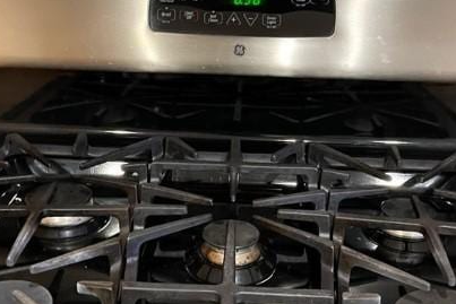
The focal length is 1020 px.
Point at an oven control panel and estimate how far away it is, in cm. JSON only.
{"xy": [242, 6], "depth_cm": 121.0}
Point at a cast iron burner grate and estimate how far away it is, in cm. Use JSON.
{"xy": [27, 223], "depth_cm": 105.3}
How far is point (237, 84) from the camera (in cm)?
125.3
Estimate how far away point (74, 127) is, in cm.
129.7
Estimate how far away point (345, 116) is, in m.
1.275
